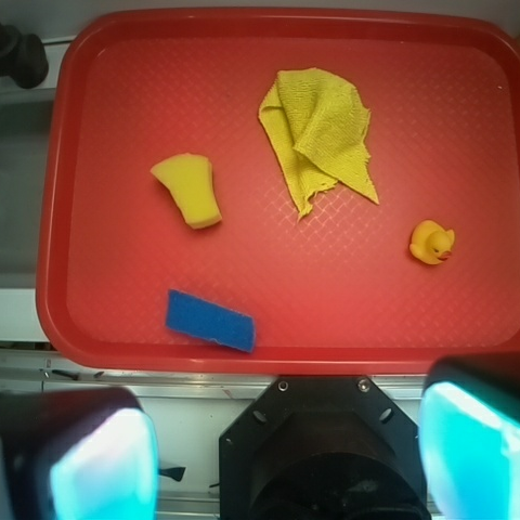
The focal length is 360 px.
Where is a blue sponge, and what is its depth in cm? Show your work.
Pixel: (211, 319)
Edge pixels: (168, 308), (255, 335)
Size in pixels = √((255 − 168)² + (335 − 308)²) = 91 px
Real size ≈ 6.7 cm
Distance from the camera = focal length × real size ÷ size in pixels = 360 × 6.7 ÷ 91 = 26.5 cm
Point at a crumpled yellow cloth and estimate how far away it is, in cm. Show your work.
Pixel: (321, 131)
Edge pixels: (305, 69), (328, 189)
Size in pixels = √((328 − 305)² + (189 − 69)²) = 122 px
Real size ≈ 9.4 cm
Distance from the camera = focal length × real size ÷ size in pixels = 360 × 9.4 ÷ 122 = 27.7 cm
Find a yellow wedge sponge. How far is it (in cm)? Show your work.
Pixel: (191, 186)
Edge pixels: (173, 156), (218, 222)
Size in pixels = √((218 − 173)² + (222 − 156)²) = 80 px
Real size ≈ 5.7 cm
Distance from the camera = focal length × real size ÷ size in pixels = 360 × 5.7 ÷ 80 = 25.6 cm
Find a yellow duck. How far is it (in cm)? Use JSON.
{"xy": [432, 243], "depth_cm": 26.3}
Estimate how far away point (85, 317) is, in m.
0.276
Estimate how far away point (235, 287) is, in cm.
28.0
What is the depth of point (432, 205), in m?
0.290
